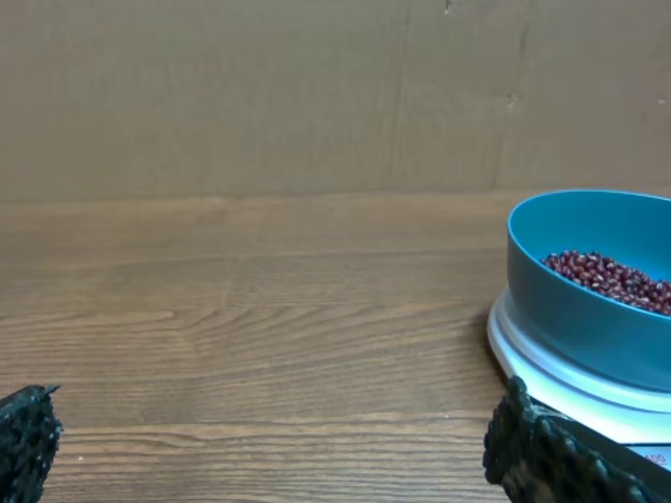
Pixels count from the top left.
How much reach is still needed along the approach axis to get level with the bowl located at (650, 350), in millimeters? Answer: 118 mm.
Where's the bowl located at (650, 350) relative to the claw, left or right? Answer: Right.
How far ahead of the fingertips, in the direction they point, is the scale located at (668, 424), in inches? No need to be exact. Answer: 5 in.
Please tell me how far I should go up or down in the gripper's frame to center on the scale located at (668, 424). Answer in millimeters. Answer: Down by 132 mm.
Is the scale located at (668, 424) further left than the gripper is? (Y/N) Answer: N.
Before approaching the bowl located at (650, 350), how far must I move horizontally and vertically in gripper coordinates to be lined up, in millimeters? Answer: Right by 192 mm / down by 77 mm.
